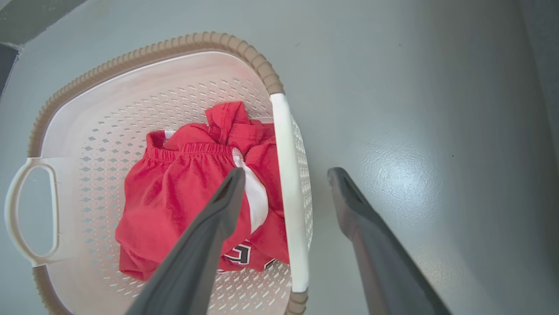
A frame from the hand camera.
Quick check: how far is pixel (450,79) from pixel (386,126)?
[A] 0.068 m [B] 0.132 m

[A]

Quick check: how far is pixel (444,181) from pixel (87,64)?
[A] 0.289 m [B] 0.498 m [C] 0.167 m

[B]

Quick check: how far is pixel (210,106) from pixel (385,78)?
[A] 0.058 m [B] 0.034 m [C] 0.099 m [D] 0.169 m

[D]

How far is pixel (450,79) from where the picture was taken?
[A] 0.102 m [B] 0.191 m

[B]

